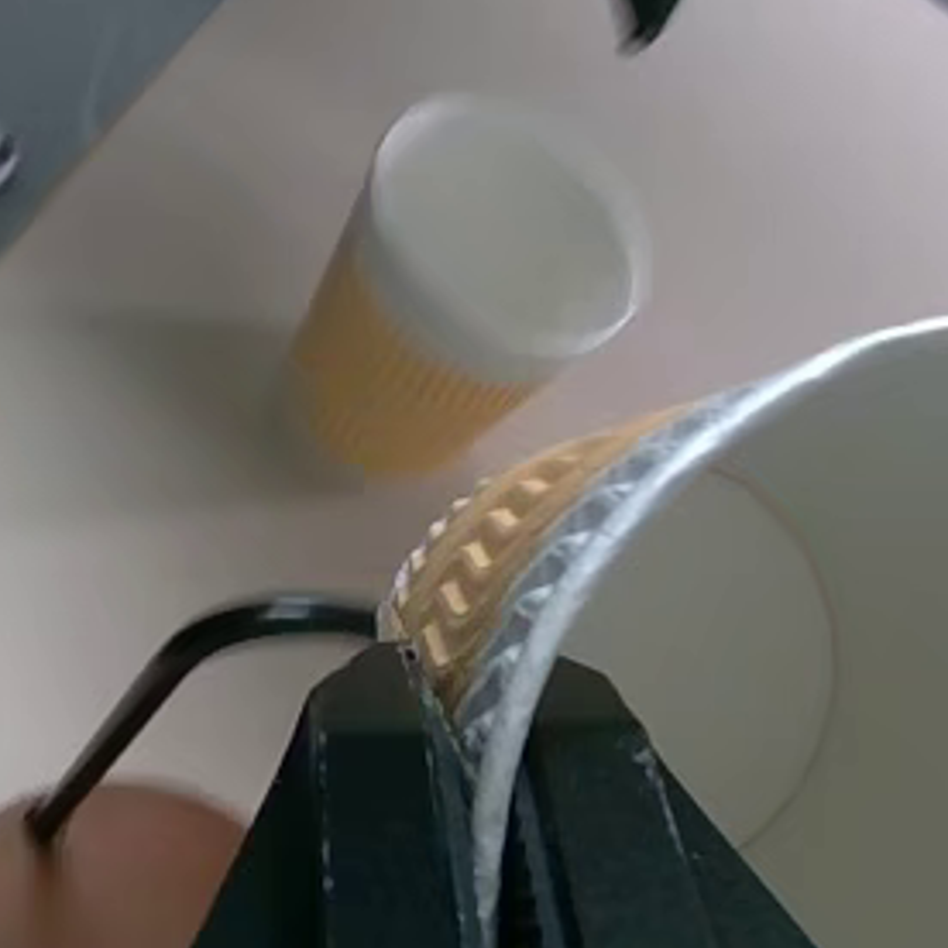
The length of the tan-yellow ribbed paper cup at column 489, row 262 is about 10 centimeters.
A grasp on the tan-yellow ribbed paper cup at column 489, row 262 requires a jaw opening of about 6 centimeters.
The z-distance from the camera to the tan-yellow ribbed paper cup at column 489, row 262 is 32 centimeters.
